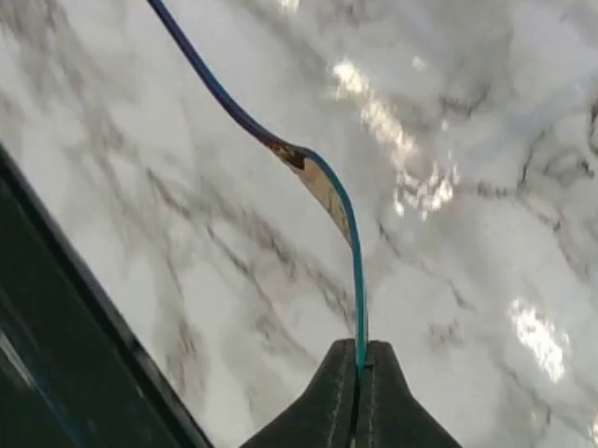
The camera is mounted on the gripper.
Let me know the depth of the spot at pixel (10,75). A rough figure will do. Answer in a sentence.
The distance from the camera to the spot at pixel (10,75) is 35 cm.
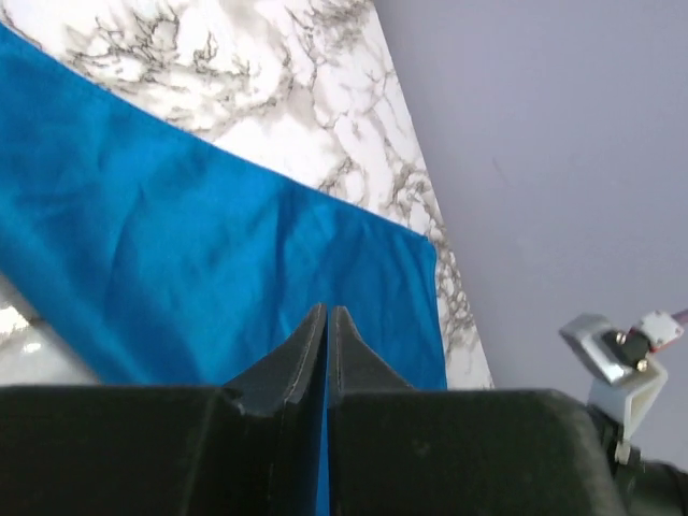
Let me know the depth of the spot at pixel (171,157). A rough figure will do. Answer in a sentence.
The distance from the camera to the spot at pixel (171,157) is 23 cm.
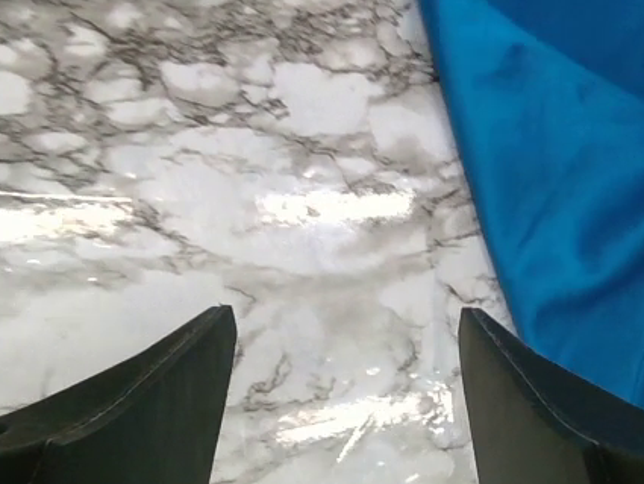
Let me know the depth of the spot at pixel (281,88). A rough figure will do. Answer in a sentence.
The distance from the camera to the spot at pixel (281,88) is 33 cm.
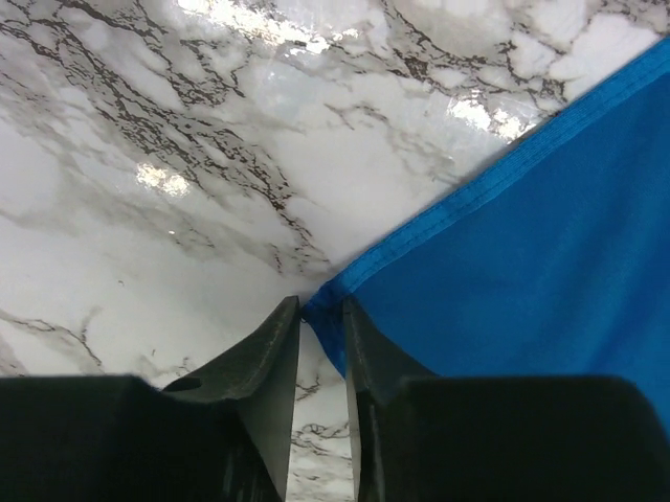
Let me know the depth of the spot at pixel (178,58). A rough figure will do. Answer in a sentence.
The distance from the camera to the spot at pixel (178,58) is 12 cm.
